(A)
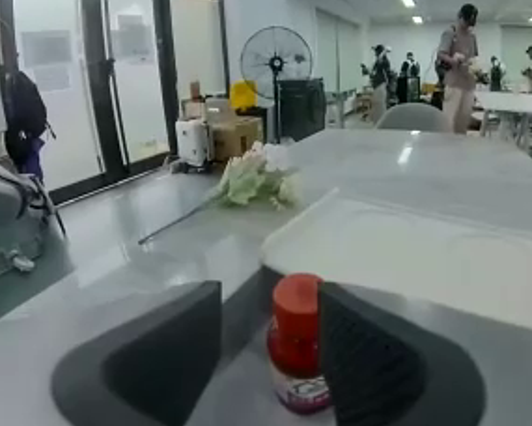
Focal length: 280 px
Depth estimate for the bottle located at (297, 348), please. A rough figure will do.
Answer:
roughly 15 cm
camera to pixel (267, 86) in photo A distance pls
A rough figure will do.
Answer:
roughly 309 cm
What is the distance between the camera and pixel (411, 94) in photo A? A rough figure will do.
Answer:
roughly 478 cm
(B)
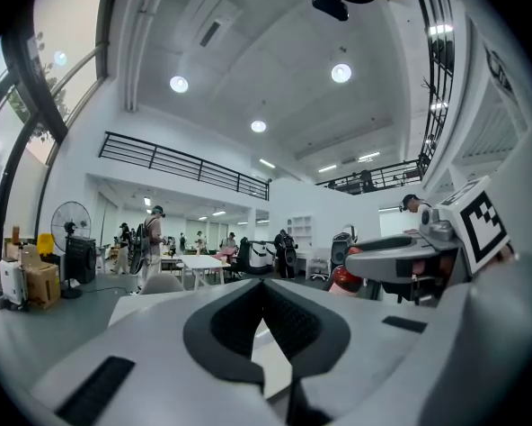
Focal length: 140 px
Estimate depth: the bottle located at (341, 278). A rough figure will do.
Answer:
roughly 15 cm
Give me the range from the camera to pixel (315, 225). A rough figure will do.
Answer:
roughly 403 cm
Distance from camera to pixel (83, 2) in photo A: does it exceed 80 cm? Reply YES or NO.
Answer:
YES
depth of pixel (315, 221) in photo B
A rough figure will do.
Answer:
roughly 406 cm
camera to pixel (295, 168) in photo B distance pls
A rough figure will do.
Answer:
roughly 655 cm
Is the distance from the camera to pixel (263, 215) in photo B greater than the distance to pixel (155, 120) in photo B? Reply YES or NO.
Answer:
YES
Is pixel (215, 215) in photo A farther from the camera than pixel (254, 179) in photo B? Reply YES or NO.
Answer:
NO
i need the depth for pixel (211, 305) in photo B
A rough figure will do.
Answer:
roughly 6 cm
